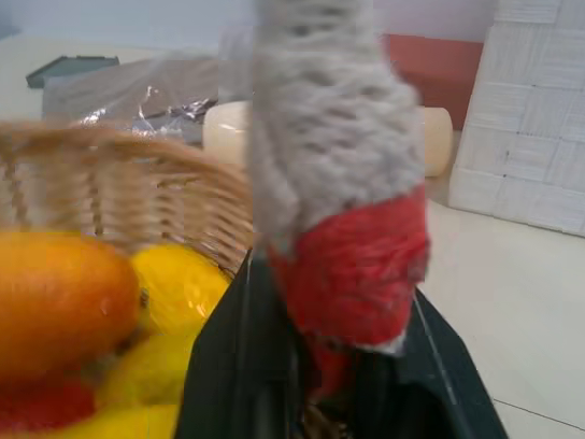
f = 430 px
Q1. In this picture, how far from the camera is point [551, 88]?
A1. Approx. 25.3 centimeters.

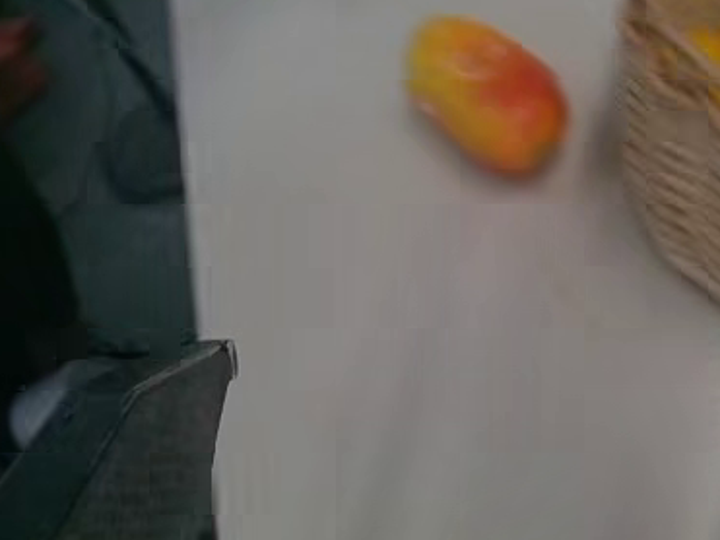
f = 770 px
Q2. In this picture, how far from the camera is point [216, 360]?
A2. Approx. 9.9 centimeters.

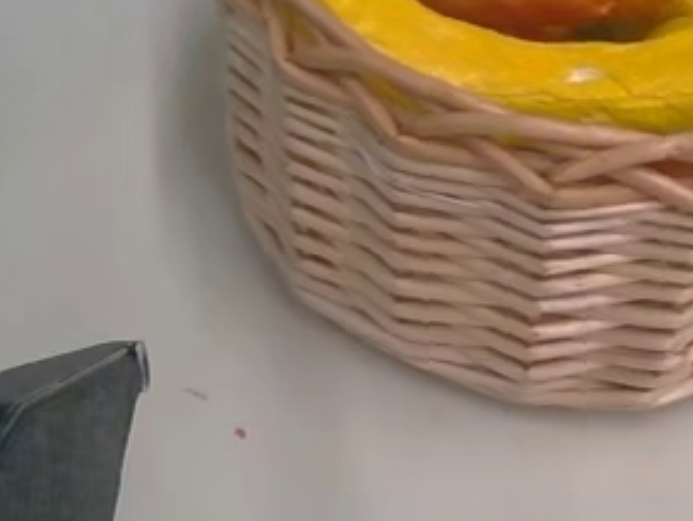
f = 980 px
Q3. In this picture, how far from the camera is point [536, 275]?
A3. Approx. 21.5 centimeters.

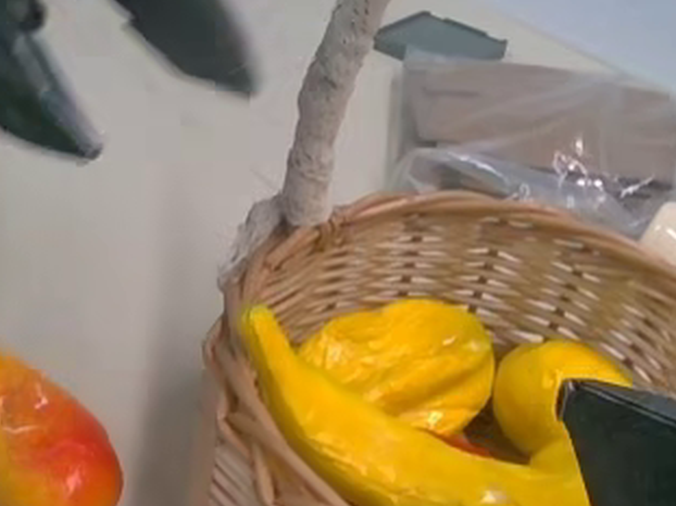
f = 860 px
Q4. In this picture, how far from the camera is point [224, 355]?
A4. Approx. 27.0 centimeters.

